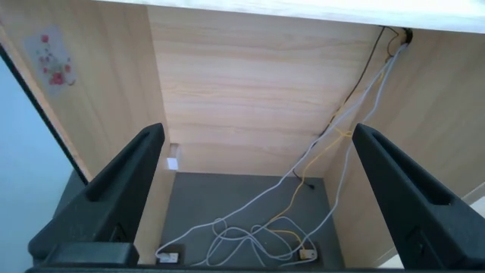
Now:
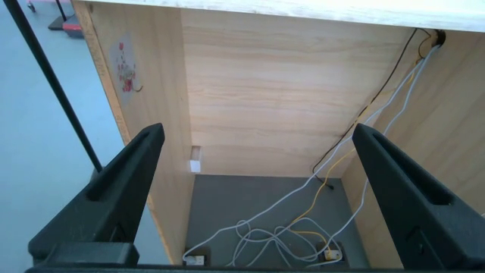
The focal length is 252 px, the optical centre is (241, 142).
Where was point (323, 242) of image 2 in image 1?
[298, 241]
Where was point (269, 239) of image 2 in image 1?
[244, 237]
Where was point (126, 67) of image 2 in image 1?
[54, 60]
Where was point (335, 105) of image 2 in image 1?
[310, 103]
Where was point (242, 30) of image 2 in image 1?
[210, 28]
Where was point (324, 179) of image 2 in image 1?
[302, 178]
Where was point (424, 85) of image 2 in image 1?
[394, 84]
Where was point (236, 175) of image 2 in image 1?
[217, 173]
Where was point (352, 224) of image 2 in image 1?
[328, 224]
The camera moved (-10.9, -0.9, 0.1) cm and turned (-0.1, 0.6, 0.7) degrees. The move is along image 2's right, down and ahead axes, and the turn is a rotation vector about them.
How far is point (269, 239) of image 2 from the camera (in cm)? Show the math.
In image 1: (244, 237)
Lens distortion: small
Corrected for the turn = (244, 237) rotated by (0.1, -0.6, -0.7) degrees = (243, 236)
Shift in x = 243 − 269 = -26 px
Pixels from centre = 243 − 241 = 2 px
Depth = (focal length × move right − pixels from centre × move ahead) ÷ shift = (252 × (-10.9) − 2 × 0.1) ÷ (-26) = (-2746.8 − 0.2) ÷ (-26) = -2747 ÷ (-26) = 105.7 cm
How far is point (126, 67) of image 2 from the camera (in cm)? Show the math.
In image 1: (54, 60)
Lens distortion: small
Corrected for the turn = (54, 60) rotated by (0.1, -0.6, -0.7) degrees = (49, 61)
Shift in x = 49 − 126 = -77 px
Pixels from centre = 49 − 241 = -192 px
Depth = (focal length × move right − pixels from centre × move ahead) ÷ shift = (252 × (-10.9) − (-192) × 0.1) ÷ (-77) = (-2746.8 − (-19.2)) ÷ (-77) = -2727.6 ÷ (-77) = 35.4 cm
